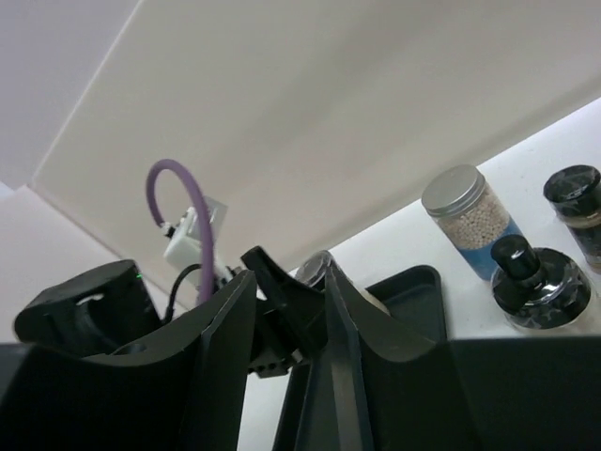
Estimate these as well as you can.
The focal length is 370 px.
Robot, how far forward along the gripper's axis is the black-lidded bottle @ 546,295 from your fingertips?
around 4.0 cm
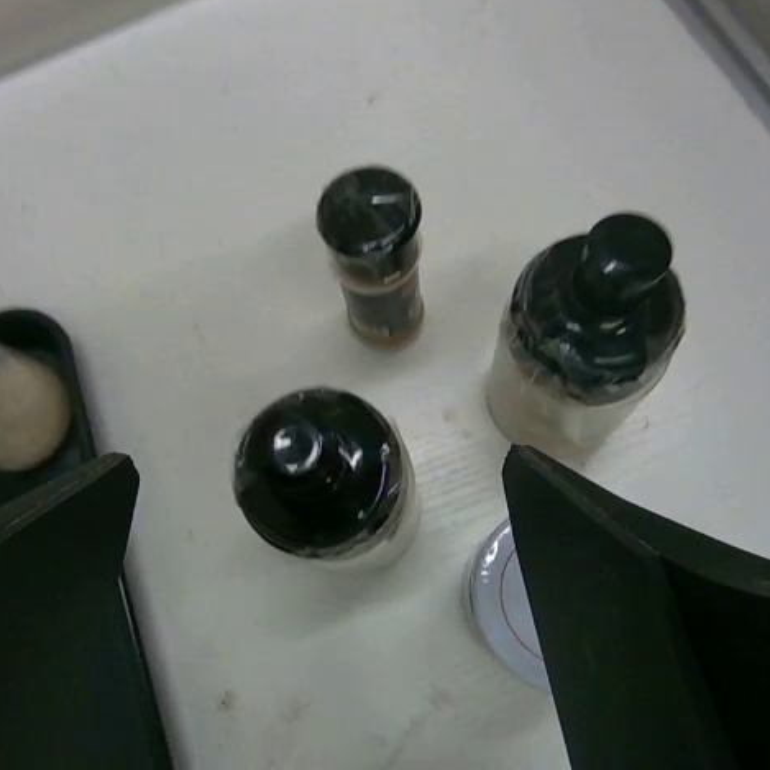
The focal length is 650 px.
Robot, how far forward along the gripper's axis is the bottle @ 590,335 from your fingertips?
around 6.7 cm
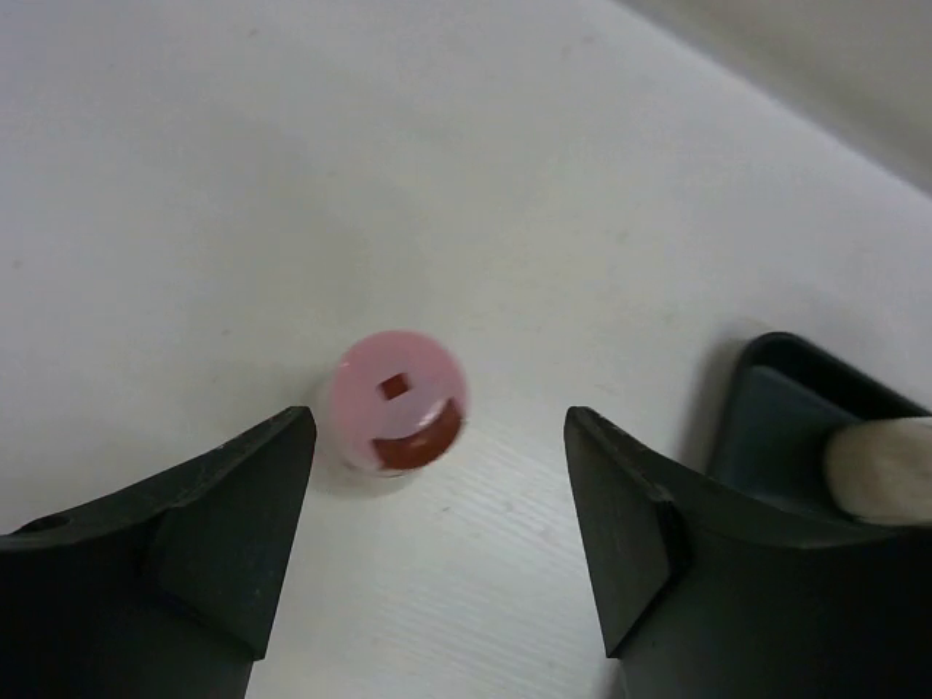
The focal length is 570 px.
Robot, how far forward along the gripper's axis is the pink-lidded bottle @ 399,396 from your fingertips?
around 2.6 cm
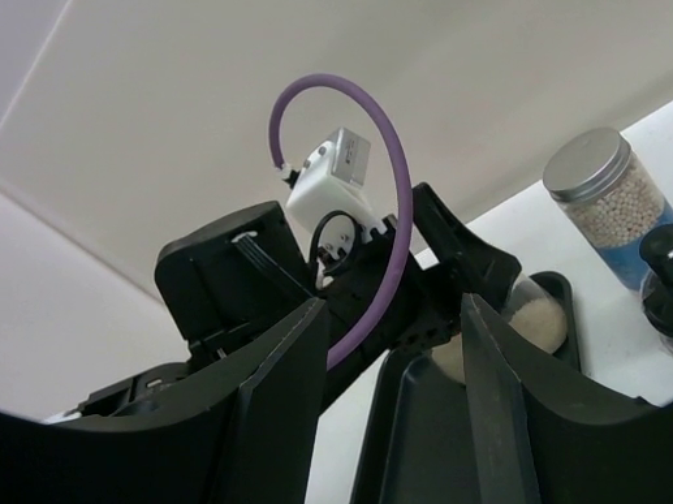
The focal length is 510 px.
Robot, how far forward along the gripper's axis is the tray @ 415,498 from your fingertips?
around 3.4 cm
